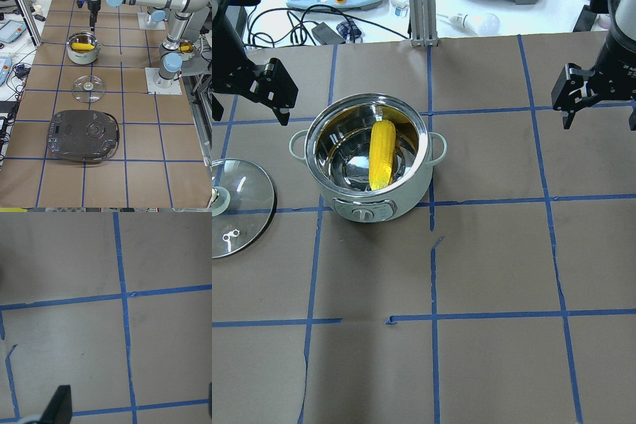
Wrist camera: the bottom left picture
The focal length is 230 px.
<question>Does the direction the gripper faces take it within 0.01 m of the tape lines @ (127, 336)?
[A] No
[B] Yes</question>
<answer>A</answer>
<question>Along the line the hand is pointing, how far ahead of the fingertips does the tape lines @ (127, 336) lie?
[A] 0.282 m
[B] 0.157 m</question>
<answer>A</answer>
